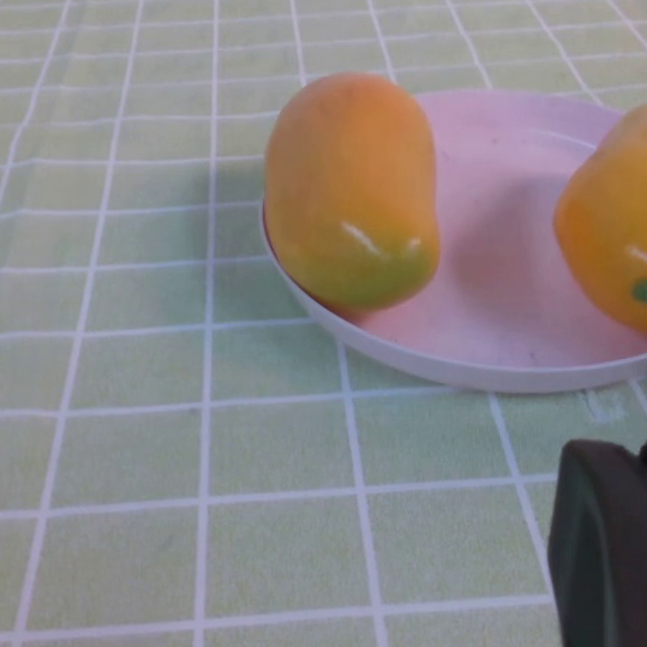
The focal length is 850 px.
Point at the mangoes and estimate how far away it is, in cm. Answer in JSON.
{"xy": [352, 185], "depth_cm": 28.4}
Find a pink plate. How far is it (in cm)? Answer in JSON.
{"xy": [500, 298], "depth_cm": 32.4}
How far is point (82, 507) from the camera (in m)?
0.26
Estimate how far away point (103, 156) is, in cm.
41.6
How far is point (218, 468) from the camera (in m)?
0.27
